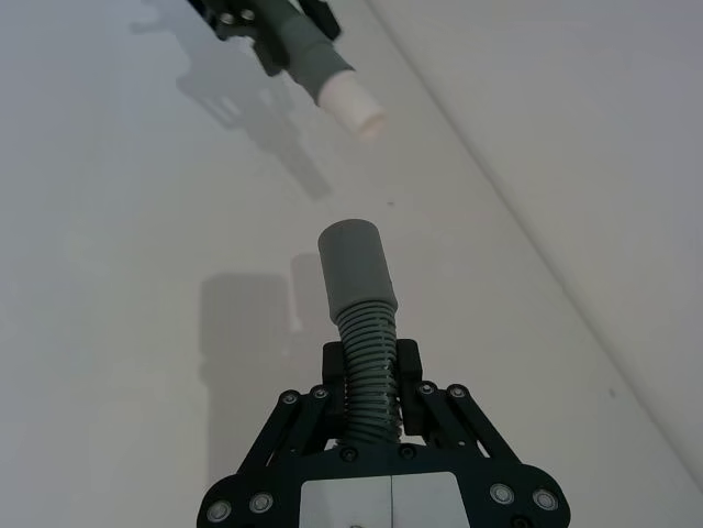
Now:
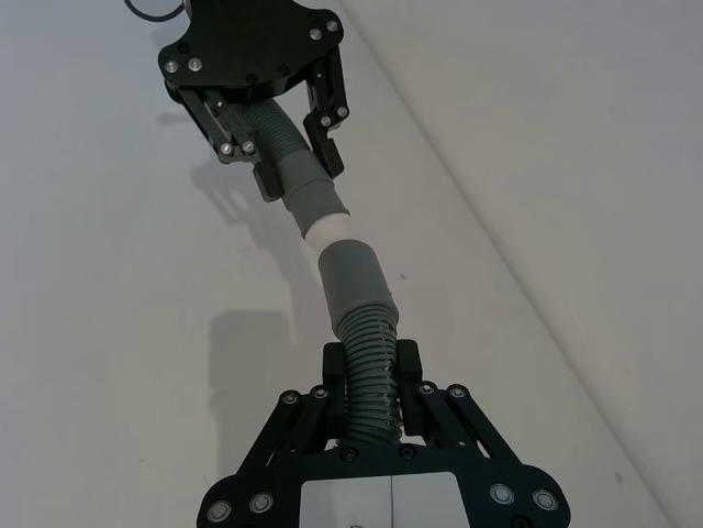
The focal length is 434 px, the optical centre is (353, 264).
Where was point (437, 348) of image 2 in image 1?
[431, 271]
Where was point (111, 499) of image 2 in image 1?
[100, 433]
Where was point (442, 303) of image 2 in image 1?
[434, 226]
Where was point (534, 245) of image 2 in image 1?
[526, 167]
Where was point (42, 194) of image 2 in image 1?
out of view
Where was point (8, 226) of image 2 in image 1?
out of view
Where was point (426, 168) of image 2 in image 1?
[411, 90]
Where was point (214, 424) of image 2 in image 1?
[203, 354]
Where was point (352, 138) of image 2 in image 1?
hidden
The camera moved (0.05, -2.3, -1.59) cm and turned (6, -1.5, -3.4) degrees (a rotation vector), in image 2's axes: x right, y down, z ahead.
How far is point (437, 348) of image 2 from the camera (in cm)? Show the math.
Match in image 1: (431, 271)
Lens distortion: small
Corrected for the turn = (431, 271) rotated by (-6, 1.5, 3.4) degrees = (442, 322)
Disparity in y = 322 - 348 = -26 px
Pixels from centre = 322 - 264 = 58 px
Depth = (focal length × move down - pixels from centre × move ahead) / disparity = (434 × (-2.3) - 58 × (-1.59)) / (-26) = (-998.2 - (-92.22)) / (-26) = -905.98 / (-26) = 34.8 cm
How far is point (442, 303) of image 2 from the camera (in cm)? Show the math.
Match in image 1: (434, 226)
Lens distortion: small
Corrected for the turn = (434, 226) rotated by (-6, 1.5, 3.4) degrees = (446, 277)
Disparity in y = 277 - 303 = -26 px
Pixels from centre = 277 - 264 = 13 px
Depth = (focal length × move down - pixels from centre × move ahead) / disparity = (434 × (-2.3) - 13 × (-1.59)) / (-26) = (-998.2 - (-20.67)) / (-26) = -977.53 / (-26) = 37.6 cm
